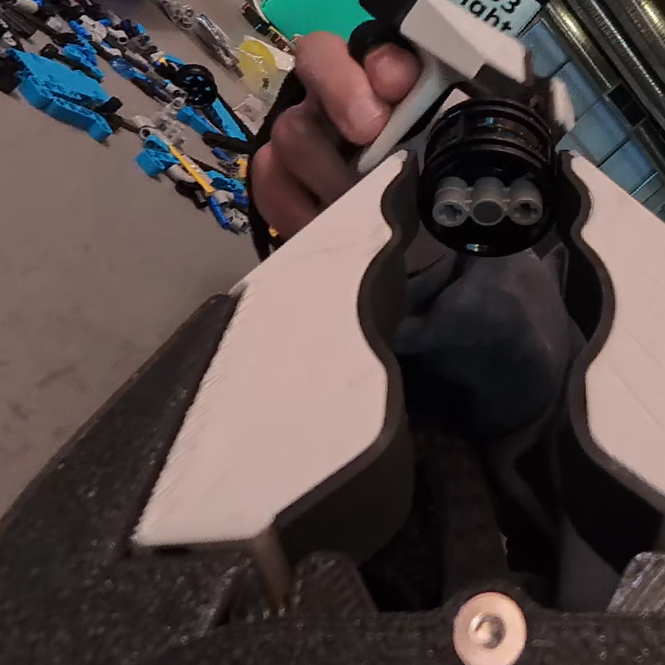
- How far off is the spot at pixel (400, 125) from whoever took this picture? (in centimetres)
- 18.5 cm
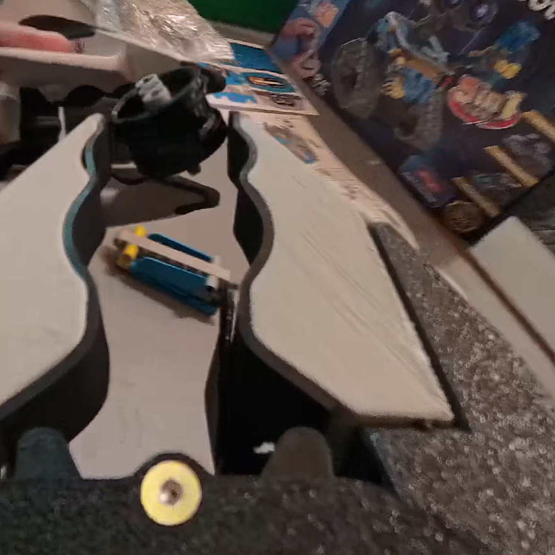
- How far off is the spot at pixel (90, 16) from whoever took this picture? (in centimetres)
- 41.6 cm
